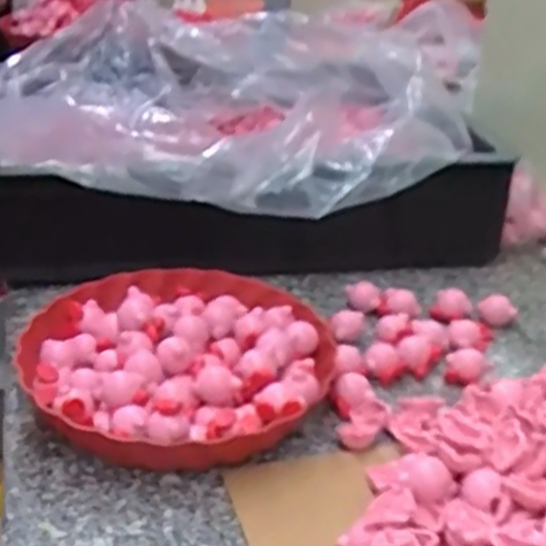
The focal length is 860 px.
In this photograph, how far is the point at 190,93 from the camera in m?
1.069

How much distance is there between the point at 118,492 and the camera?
0.586 m

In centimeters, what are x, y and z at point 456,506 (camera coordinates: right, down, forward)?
(11.3, 14.3, 53.1)

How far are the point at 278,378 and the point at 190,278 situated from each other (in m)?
0.178

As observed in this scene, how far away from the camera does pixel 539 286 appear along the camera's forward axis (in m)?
0.886

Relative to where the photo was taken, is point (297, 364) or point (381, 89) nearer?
point (297, 364)

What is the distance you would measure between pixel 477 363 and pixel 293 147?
0.243 meters

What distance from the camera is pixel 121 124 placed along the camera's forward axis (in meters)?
0.712

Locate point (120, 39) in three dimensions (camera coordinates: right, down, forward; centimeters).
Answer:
(-19.5, -29.7, 108.5)

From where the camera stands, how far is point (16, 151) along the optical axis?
0.809 metres

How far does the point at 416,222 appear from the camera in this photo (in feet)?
2.849

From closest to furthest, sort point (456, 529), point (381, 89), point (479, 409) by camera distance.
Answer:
point (456, 529)
point (479, 409)
point (381, 89)

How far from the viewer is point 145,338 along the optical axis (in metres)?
0.662

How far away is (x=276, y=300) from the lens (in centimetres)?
72.8

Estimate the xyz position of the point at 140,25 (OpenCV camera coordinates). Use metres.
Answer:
(-0.169, -0.315, 1.088)

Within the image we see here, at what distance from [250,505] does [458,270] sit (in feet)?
1.330

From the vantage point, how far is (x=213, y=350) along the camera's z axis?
693mm

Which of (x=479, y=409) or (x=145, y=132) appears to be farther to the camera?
(x=145, y=132)

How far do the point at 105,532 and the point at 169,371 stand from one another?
0.134 meters

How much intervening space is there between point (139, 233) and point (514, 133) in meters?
0.656

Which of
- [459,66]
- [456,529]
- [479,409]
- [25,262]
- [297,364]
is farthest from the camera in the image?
[459,66]

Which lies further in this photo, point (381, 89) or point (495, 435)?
point (381, 89)

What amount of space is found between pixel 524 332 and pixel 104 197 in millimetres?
408
